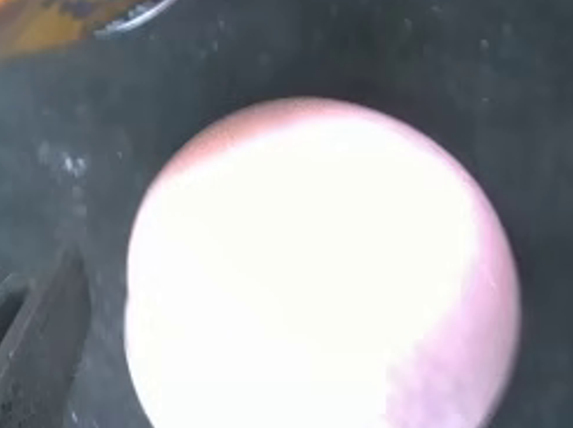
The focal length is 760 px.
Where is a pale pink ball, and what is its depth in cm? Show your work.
Position in the image: (323, 309)
Opposite edges: (127, 307), (518, 307)
Span in the image = 518 - 127 = 391 px
Physical span ~ 5.9 cm
Depth = focal length * physical span / span in the image = 760 * 5.9 / 391 = 11.5 cm
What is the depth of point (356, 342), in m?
0.108
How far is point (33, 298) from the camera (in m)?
0.110
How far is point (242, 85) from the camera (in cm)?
13.8
